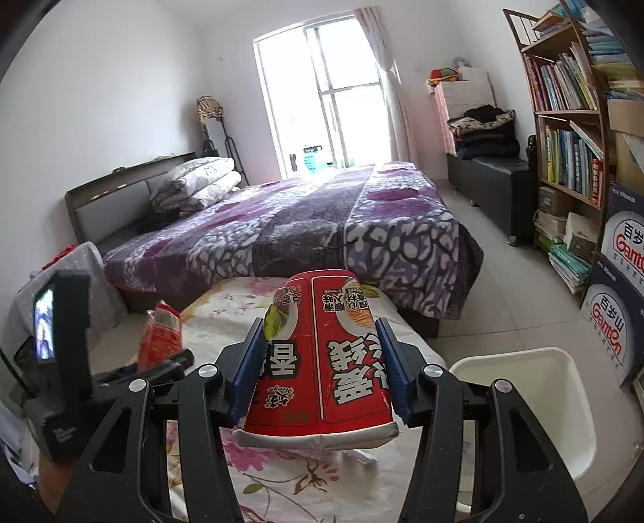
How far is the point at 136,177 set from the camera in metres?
1.559

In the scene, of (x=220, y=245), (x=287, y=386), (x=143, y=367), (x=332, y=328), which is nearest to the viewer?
(x=287, y=386)

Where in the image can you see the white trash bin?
(564,402)

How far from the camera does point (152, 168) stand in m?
1.716

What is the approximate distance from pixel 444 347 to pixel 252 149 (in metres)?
2.776

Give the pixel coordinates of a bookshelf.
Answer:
[572,140]

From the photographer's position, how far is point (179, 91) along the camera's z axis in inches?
76.26

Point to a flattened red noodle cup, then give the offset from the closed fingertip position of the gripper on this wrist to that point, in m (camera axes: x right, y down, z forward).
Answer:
[322, 362], offset (-0.001, 0.003, -0.035)

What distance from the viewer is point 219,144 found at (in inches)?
96.60

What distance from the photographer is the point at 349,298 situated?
12.1cm

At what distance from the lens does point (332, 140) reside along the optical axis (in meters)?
2.432

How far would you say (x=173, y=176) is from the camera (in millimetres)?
1485

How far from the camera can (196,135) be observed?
2.268 metres

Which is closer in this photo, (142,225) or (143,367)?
(143,367)

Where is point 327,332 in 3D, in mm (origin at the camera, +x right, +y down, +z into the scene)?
(2, 30, 106)

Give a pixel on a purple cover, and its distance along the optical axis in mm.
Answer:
(301,226), 685 mm

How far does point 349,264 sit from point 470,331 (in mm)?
447

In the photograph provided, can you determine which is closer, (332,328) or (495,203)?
(332,328)

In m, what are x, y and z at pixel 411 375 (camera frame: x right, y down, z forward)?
(0.030, 0.038, 0.074)

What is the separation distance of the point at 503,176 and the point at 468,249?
2.427 ft

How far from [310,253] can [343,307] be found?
1.663 feet
